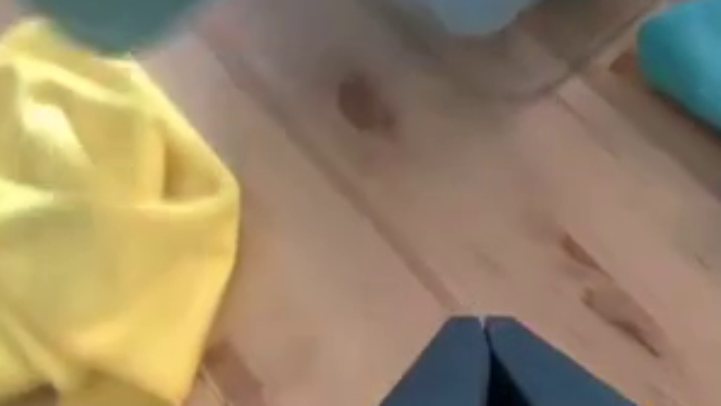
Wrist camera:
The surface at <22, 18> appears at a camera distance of 40.3 centimeters.
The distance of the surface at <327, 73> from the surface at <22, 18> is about 17.5 centimeters.
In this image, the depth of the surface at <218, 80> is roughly 34.9 centimeters.
